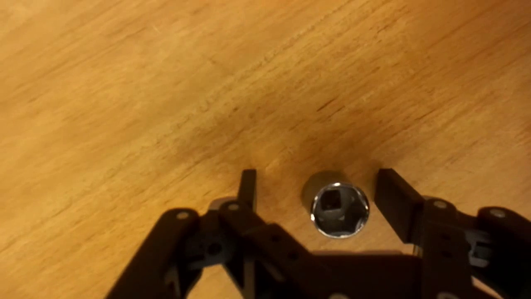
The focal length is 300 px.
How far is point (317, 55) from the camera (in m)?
0.15
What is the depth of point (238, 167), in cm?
15.8
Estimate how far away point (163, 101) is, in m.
0.15
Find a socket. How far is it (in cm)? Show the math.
Location: (340, 210)
Opposite edges: (307, 181), (361, 229)
Size in pixels = √((361 − 307)² + (229 − 181)²) = 72 px
Real size ≈ 3.4 cm
Distance = focal length × real size ÷ size in pixels = 300 × 3.4 ÷ 72 = 14.2 cm
